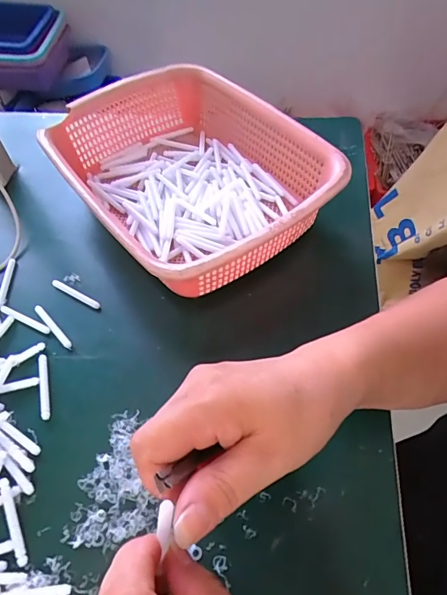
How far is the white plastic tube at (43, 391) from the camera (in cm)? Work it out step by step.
Edges: (42, 353), (45, 421)
Physical size ≈ 5.7 cm
Size in the image = √((45 − 42)² + (421 − 353)²) = 68 px
Focal length ≈ 410 px
Distance from the camera = focal length × physical size / size in the image = 410 × 5.7 / 68 = 34.4 cm
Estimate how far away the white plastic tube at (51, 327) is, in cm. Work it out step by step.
Edges: (35, 305), (71, 349)
Physical size ≈ 5.3 cm
Size in the image = √((71 − 35)² + (349 − 305)²) = 57 px
Distance from the camera = focal length × physical size / size in the image = 410 × 5.3 / 57 = 38.1 cm
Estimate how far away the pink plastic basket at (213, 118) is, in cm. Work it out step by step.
Edges: (98, 89), (269, 260)
Physical size ≈ 25.5 cm
Size in the image = √((269 − 98)² + (260 − 89)²) = 242 px
Distance from the camera = focal length × physical size / size in the image = 410 × 25.5 / 242 = 43.2 cm
